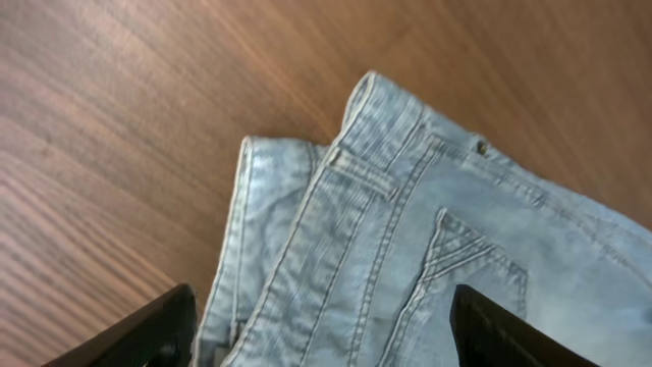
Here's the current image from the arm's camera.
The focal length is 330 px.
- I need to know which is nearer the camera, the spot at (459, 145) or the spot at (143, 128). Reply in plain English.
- Between the spot at (459, 145) and the spot at (143, 128), the one that comes first in depth is the spot at (143, 128).
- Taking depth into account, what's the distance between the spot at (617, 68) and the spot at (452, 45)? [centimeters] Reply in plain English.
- The 3D distance between the spot at (617, 68) and the spot at (452, 45) comes to 18.7 centimetres.
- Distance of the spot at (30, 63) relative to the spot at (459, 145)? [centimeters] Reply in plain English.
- Taking depth into account, the spot at (459, 145) and the spot at (30, 63) are 26.2 centimetres apart.
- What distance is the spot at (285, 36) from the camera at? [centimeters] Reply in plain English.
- The depth of the spot at (285, 36) is 19.8 centimetres.
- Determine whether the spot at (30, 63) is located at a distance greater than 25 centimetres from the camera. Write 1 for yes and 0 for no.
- 0
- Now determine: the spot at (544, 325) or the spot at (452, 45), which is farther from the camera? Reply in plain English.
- Of the spot at (544, 325) and the spot at (452, 45), the more distant from the viewpoint is the spot at (544, 325).
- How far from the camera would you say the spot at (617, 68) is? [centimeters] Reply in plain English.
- In camera coordinates, the spot at (617, 68) has a depth of 30.1 centimetres.
